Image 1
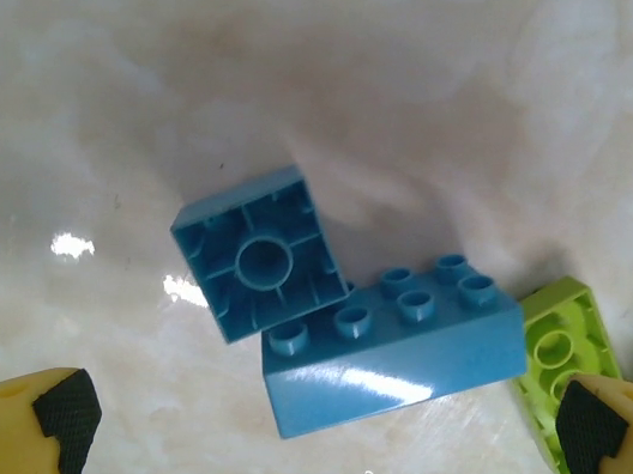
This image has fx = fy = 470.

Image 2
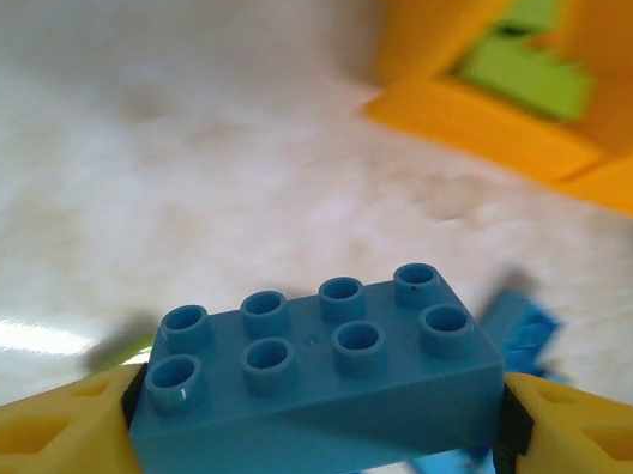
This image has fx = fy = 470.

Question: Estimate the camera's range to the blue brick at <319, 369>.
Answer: 8.2 centimetres

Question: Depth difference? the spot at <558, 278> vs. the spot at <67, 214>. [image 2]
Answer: 10.9 centimetres

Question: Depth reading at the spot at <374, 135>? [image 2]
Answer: 20.5 centimetres

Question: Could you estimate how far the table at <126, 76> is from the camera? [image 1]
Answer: 11.3 centimetres

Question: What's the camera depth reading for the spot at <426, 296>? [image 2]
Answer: 9.5 centimetres

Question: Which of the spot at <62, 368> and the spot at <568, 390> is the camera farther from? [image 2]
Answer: the spot at <62, 368>

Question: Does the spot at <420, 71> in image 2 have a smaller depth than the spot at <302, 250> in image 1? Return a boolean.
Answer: false

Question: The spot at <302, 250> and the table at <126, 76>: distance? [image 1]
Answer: 6.0 centimetres

